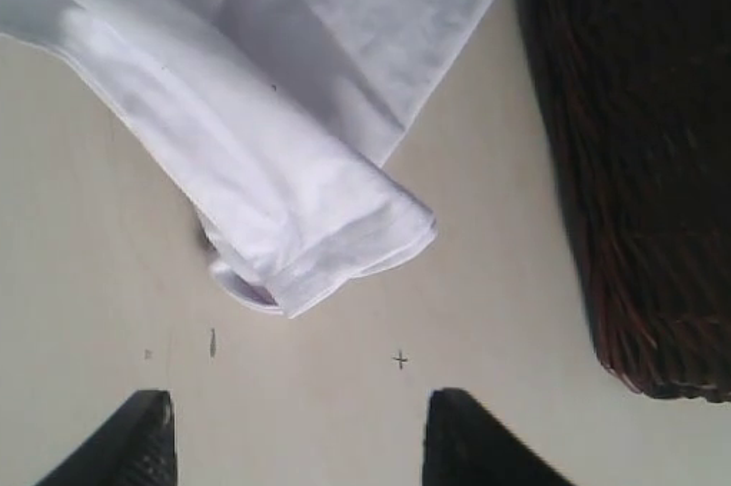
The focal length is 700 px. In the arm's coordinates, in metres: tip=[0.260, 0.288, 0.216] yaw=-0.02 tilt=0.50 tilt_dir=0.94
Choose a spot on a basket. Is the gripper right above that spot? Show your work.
Basket: at (657, 145)
Where the gripper would land: (146, 334)
Offset right in the image ≈ 0.238 m
Offset up in the image ≈ 0.098 m
Image right, in the arm's axes = (cos(yaw), sin(yaw)) = (cos(-0.02), sin(-0.02)) = (1.000, -0.020)
Image up, in the arm's axes = (-sin(yaw), cos(yaw)) = (0.020, 1.000)
Move = offset right × image right + offset up × image up = 0.238 × (1.000, -0.020) + 0.098 × (0.020, 1.000) = (0.240, 0.093) m
Target = tip + move = (0.260, 0.288) + (0.240, 0.093) = (0.500, 0.381) m
Distance to move = √(0.240² + 0.093²) = 0.257 m
Lined up (within 0.02 m)? 0.257 ≥ 0.02, so no
